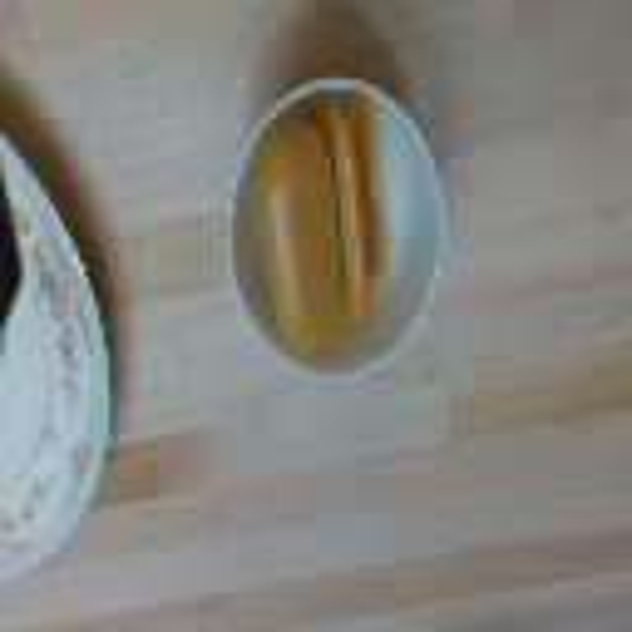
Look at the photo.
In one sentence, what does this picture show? Seen from above, a white bowl with smooth mustard-colored objects in it stands near a partly visible flower-patterned plate on a wooden surface.
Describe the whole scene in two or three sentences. A white oval bowl sits on a light wooden surface, holding a few long, rounded, yellow-brown items that lie side by side. At the left edge, part of a white plate with a floral rim is visible, with something dark on it.
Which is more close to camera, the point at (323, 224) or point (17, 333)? point at (323, 224)
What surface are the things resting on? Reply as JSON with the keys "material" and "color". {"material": "wood", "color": "light brown"}
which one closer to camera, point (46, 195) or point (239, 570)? point (46, 195)
